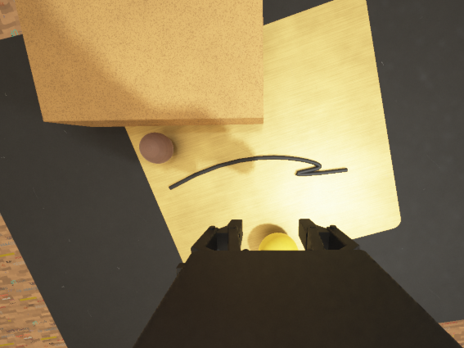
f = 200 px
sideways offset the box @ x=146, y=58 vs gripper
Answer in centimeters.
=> Approximately 12.0 centimeters to the left.
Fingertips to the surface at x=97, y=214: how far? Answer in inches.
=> approx 11.3 inches
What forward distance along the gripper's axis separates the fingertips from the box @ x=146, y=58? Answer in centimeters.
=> That'd be 6.0 centimeters.
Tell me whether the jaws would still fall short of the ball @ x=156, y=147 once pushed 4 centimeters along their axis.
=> yes
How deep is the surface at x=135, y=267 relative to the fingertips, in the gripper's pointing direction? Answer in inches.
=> Approximately 5.0 inches.
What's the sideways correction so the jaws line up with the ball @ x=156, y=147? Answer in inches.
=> Around 5.3 inches to the left.
